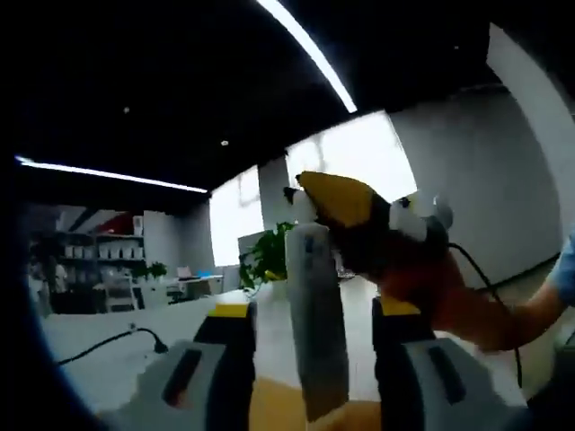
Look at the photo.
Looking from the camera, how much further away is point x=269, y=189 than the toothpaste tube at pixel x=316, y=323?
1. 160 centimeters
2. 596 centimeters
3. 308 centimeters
3
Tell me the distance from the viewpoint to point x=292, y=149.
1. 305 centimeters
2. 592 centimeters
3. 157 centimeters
1
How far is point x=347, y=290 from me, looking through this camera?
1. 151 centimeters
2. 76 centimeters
2
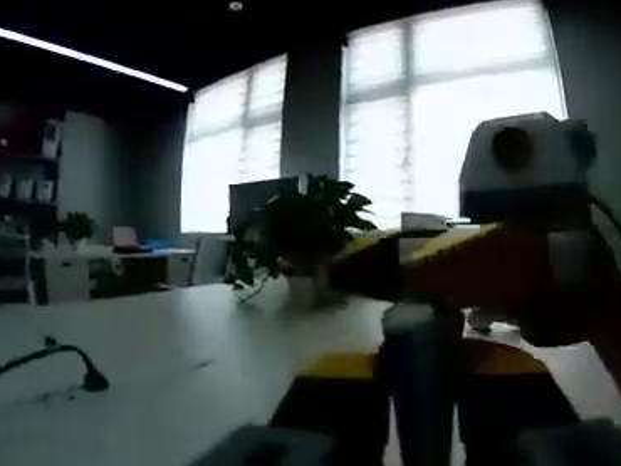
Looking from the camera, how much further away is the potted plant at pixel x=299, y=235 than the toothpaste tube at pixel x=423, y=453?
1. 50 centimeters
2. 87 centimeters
2
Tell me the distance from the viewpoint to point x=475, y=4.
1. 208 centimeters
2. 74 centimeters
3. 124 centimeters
1
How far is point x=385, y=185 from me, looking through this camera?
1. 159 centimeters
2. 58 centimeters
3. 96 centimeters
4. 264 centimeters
4
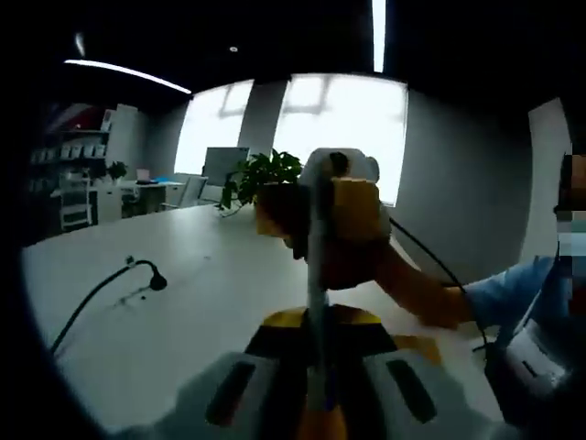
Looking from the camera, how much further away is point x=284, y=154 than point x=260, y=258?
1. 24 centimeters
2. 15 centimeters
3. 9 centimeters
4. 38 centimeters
4
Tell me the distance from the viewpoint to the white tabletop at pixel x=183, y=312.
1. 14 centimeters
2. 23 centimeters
2
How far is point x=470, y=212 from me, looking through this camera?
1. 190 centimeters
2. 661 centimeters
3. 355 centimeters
1
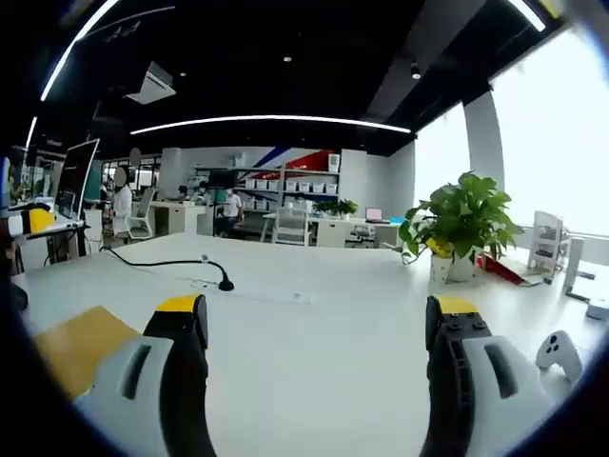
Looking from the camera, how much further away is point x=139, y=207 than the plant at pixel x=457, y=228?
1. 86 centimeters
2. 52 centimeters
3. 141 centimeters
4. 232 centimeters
3
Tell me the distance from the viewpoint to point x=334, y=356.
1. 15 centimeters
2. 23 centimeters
2
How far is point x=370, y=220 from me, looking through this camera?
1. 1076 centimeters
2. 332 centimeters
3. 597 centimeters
2
